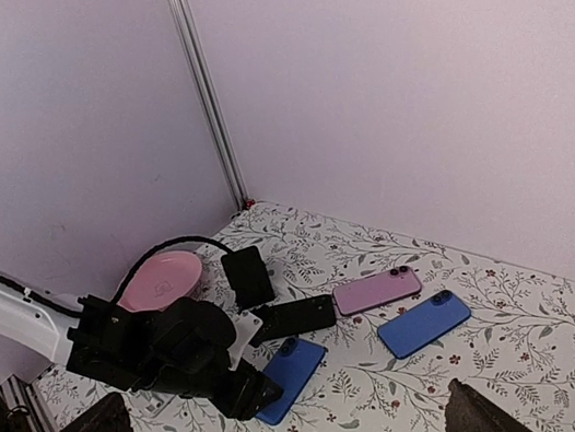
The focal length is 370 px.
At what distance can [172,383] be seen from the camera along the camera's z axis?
0.36 metres

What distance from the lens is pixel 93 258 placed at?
735mm

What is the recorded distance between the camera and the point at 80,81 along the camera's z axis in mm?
634

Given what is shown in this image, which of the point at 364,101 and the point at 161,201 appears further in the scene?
the point at 161,201

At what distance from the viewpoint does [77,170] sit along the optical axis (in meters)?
0.67

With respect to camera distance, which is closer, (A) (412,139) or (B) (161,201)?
(A) (412,139)

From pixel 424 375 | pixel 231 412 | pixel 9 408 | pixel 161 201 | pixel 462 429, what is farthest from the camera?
pixel 161 201

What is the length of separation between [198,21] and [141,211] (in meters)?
0.46

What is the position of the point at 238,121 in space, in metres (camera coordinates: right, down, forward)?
(-0.116, -0.224, 0.867)

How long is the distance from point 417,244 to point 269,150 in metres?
0.39

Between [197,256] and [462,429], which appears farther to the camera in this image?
[197,256]

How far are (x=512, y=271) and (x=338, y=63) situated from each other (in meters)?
0.48

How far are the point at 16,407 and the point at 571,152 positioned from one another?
41.31 inches

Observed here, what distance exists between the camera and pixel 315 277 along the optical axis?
0.69m

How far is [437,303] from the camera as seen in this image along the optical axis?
1.828ft

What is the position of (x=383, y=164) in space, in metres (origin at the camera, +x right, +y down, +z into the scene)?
(0.178, -0.096, 0.674)

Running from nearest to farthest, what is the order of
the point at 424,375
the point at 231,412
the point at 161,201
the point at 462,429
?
the point at 462,429 → the point at 231,412 → the point at 424,375 → the point at 161,201

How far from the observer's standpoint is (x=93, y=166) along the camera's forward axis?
698mm

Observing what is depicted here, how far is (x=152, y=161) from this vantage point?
2.645 feet

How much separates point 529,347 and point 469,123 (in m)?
0.35

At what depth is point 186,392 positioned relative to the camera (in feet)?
1.25

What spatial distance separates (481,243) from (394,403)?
33.7 centimetres

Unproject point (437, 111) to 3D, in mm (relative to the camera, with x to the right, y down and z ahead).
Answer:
(238, -167, 544)
